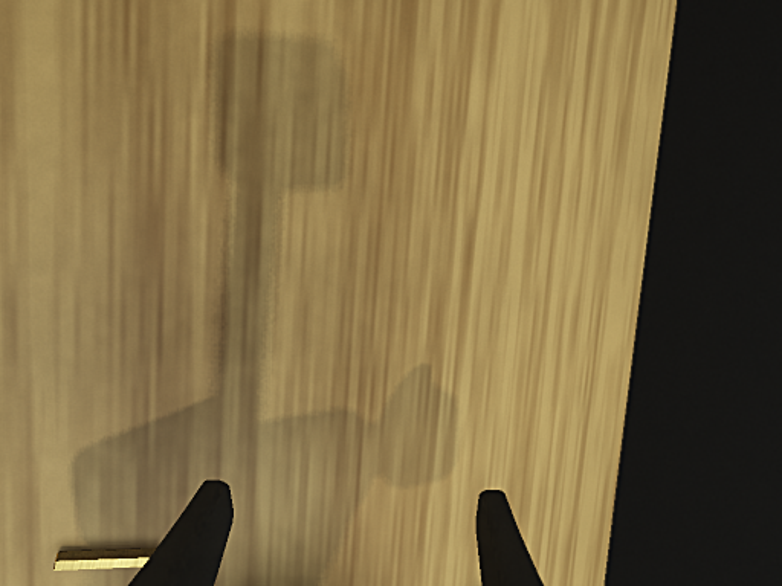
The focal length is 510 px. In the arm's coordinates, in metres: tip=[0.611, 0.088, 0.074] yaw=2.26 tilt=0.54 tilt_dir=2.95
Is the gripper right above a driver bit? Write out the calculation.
Driver bit: at (101, 559)
Spot straight below the gripper: (294, 414)
Error right in the image ≈ -0.068 m
Error up in the image ≈ -0.041 m
Image right, in the arm's axes = (cos(yaw), sin(yaw)) = (cos(2.26), sin(2.26)) = (-0.636, 0.772)
Image up, in the arm's axes = (-sin(yaw), cos(yaw)) = (-0.772, -0.636)
Move = error right × image right + error up × image up = -0.068 × (-0.636, 0.772) + (-0.041) × (-0.772, -0.636) = (0.075, -0.026) m
Goal = tip + move = (0.611, 0.088) + (0.075, -0.026) = (0.686, 0.062) m
Distance to move = √(0.075² + (-0.026)²) = 0.079 m
Lined up (within 0.02 m)? 0.079 ≥ 0.02, so no
